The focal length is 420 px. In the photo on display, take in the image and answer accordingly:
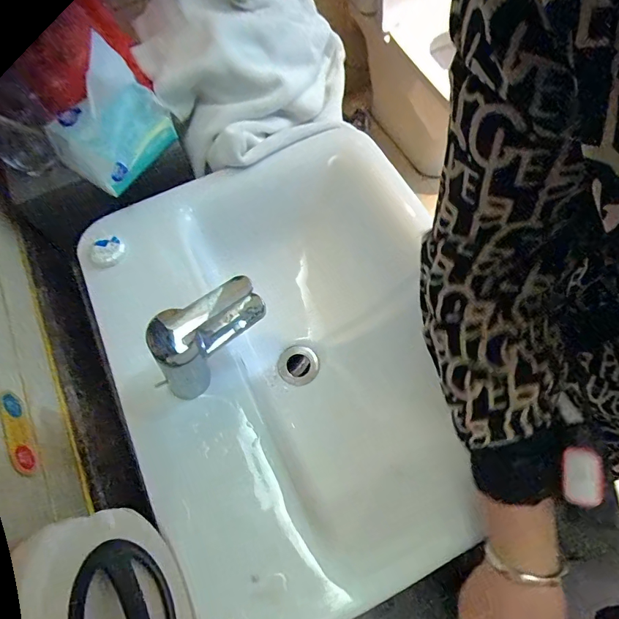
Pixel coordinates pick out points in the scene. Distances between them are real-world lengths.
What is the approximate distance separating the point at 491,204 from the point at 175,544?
396 millimetres

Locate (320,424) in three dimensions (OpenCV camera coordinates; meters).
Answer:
(0.014, 0.152, 0.553)

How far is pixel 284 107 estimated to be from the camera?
60.7 centimetres

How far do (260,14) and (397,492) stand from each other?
629mm

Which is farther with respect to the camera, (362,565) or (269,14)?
(269,14)

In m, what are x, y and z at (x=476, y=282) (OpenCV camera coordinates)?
(0.123, -0.020, 0.305)

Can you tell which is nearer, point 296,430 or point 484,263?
point 484,263

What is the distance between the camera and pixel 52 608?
0.261m

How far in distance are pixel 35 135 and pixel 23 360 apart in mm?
267

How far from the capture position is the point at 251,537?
1.334 feet

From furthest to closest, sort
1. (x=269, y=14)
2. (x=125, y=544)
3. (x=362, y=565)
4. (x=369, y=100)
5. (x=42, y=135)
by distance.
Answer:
(x=369, y=100)
(x=269, y=14)
(x=42, y=135)
(x=362, y=565)
(x=125, y=544)

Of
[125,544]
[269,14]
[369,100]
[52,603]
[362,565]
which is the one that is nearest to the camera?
[52,603]

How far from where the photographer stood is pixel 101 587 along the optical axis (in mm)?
298

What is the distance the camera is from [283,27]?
0.590 meters

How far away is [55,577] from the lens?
275 mm

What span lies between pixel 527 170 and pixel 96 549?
0.386m

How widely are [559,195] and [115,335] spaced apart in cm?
47.3

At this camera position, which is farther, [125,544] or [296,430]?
[296,430]

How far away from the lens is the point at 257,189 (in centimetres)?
58.6

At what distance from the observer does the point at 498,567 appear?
0.326 m

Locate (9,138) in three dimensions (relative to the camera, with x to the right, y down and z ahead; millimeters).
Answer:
(-358, -203, 495)

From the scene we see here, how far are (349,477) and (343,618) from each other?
0.453ft

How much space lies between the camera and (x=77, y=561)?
294 millimetres
